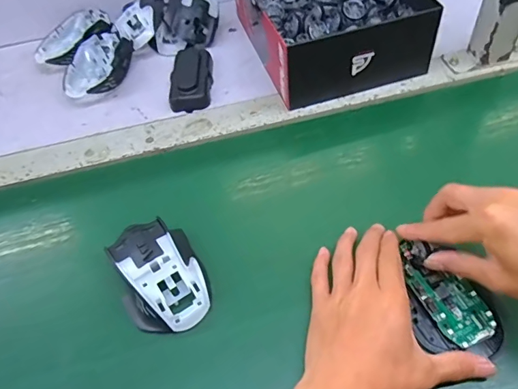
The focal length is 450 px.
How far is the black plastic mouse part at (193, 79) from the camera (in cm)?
57.7
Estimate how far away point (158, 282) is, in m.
0.38
